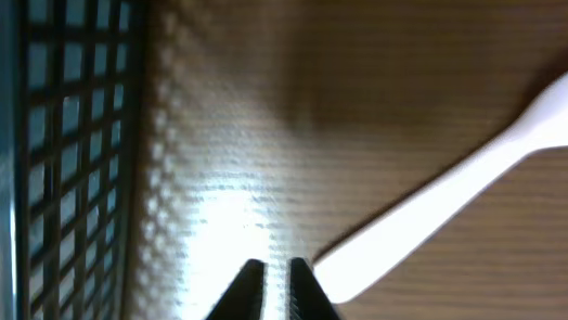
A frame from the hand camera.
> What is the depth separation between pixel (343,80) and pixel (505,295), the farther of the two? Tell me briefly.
Looks like 3 cm.
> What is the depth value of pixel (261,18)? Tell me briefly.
Estimated at 13 cm.
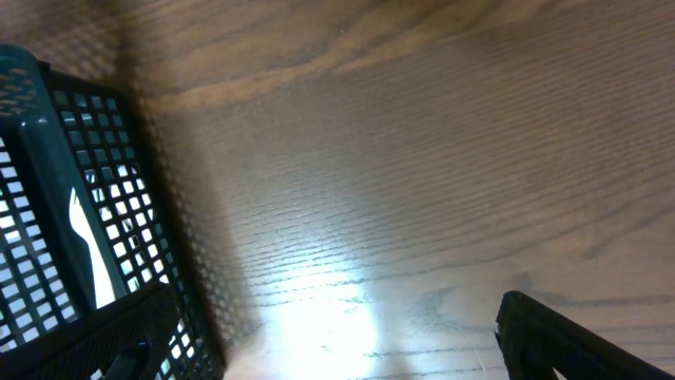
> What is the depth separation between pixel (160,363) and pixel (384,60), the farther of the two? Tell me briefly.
Looks like 15 cm.
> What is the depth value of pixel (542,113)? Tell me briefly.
Estimated at 24 cm.
